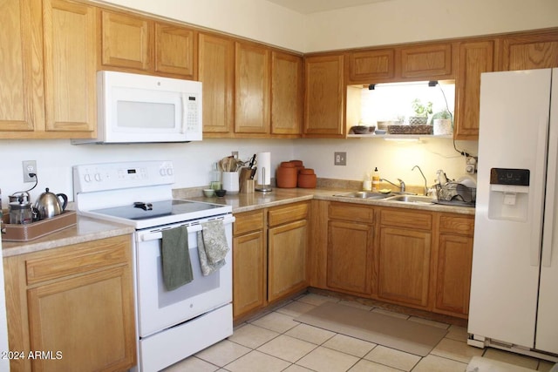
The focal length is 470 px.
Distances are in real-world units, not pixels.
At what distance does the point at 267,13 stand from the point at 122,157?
5.70ft

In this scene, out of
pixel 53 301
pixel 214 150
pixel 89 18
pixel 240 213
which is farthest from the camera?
pixel 214 150

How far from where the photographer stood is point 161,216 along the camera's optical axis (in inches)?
110

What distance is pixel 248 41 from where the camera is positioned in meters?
3.79

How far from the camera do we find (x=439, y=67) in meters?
3.68

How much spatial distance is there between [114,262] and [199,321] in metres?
0.75

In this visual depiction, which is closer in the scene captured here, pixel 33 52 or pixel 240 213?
pixel 33 52

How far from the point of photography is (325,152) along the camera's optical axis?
15.3 ft

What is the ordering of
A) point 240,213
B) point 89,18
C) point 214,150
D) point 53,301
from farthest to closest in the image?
point 214,150 → point 240,213 → point 89,18 → point 53,301

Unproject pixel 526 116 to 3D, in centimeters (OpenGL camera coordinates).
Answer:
(152, 43, -290)

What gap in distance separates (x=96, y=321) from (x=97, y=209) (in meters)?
0.83

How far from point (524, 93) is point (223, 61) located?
2.07 meters

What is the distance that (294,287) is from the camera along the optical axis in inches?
155

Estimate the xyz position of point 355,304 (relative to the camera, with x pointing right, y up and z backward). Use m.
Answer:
(0.64, -0.99, -3.94)

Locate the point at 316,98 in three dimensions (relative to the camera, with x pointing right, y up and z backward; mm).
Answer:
(344, 809, -4383)

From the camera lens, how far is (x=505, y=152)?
2.98 m

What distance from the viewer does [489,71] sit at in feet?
11.4

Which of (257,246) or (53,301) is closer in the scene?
(53,301)

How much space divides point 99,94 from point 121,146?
1.81ft

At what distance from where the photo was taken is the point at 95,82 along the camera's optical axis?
2.72 meters

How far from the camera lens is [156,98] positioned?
3.00 m

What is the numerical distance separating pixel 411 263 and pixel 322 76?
6.10 ft

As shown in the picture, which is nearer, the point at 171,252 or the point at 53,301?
the point at 53,301
